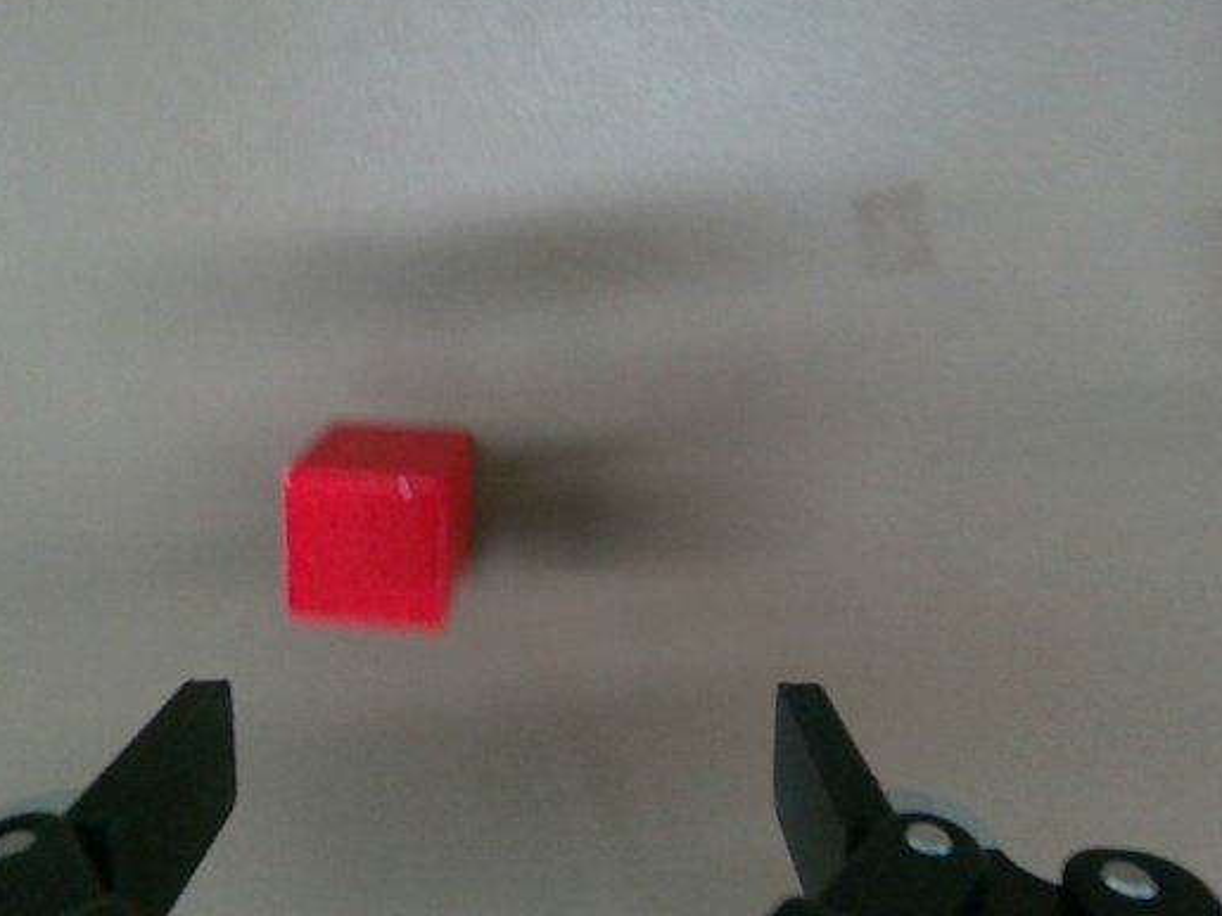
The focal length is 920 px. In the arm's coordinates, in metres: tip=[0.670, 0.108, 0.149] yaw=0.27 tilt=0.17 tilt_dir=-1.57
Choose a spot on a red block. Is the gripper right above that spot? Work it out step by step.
Red block: at (376, 494)
Where the gripper would land: (555, 420)
Offset right in the image ≈ -0.053 m
Offset up in the image ≈ -0.007 m
Image right, in the arm's axes = (cos(yaw), sin(yaw)) = (cos(0.27), sin(0.27)) = (0.964, 0.267)
Image up, in the arm's axes = (-sin(yaw), cos(yaw)) = (-0.267, 0.964)
Move = offset right × image right + offset up × image up = -0.053 × (0.964, 0.267) + (-0.007) × (-0.267, 0.964) = (-0.049, -0.021) m
New position = tip + move = (0.670, 0.108) + (-0.049, -0.021) = (0.621, 0.087) m
Length of the move = √((-0.049)² + (-0.021)²) = 0.053 m
Lined up (within 0.02 m)? 0.053 ≥ 0.02, so no
